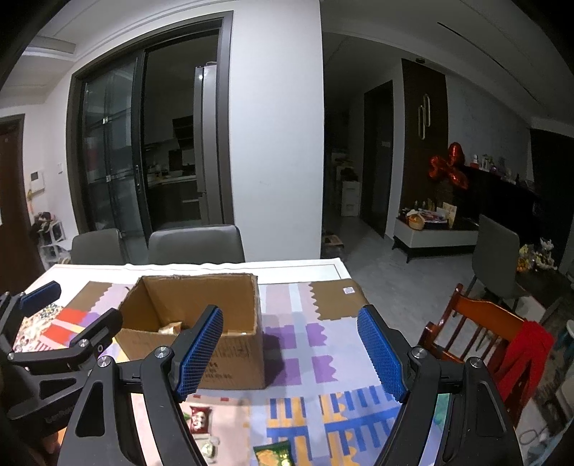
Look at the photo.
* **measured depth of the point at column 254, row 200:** 1.416 m
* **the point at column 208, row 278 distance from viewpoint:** 0.376 m
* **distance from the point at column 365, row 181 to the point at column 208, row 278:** 3.330 m
